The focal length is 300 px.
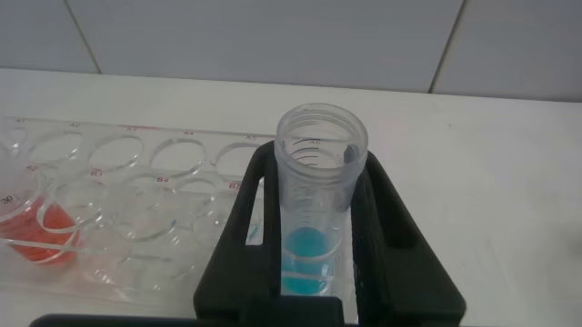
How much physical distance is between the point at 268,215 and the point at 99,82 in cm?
36.3

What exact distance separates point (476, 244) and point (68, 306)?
0.261 metres

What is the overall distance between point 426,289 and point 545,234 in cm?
20.5

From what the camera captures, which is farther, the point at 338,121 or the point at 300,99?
the point at 300,99

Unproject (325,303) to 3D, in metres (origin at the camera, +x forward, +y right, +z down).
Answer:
(0.063, 0.008, 0.029)

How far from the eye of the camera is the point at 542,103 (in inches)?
12.69

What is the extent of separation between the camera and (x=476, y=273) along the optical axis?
186 millimetres

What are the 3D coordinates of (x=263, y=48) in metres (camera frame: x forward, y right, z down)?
(0.321, -0.028, -0.129)

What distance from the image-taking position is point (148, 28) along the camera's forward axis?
0.318 metres

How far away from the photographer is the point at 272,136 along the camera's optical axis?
283mm

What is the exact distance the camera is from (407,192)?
234 millimetres

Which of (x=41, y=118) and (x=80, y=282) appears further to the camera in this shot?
(x=41, y=118)

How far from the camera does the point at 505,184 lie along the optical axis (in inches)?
9.43

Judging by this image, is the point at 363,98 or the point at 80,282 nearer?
the point at 80,282

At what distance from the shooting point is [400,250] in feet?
0.256

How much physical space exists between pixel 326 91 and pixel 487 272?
0.233 metres

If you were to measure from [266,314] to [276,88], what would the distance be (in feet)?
1.011

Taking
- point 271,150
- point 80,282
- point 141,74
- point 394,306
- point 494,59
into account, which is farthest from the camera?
point 141,74

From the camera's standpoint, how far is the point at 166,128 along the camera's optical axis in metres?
0.290

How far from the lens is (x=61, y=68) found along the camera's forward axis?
1.203 feet

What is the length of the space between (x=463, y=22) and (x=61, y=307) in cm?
38.8

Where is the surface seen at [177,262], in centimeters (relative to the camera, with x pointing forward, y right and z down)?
(18.4, -6.9, 6.0)

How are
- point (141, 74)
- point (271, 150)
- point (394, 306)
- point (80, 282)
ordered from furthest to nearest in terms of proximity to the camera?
point (141, 74), point (80, 282), point (271, 150), point (394, 306)
